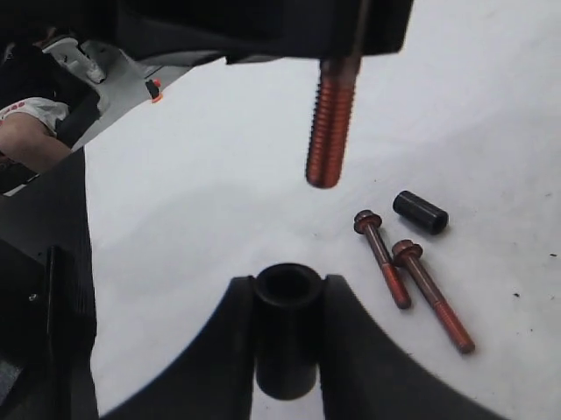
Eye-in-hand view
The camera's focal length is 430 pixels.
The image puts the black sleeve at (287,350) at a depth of 107 mm.
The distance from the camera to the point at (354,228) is 307 mm.
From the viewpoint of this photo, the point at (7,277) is 417 mm away.
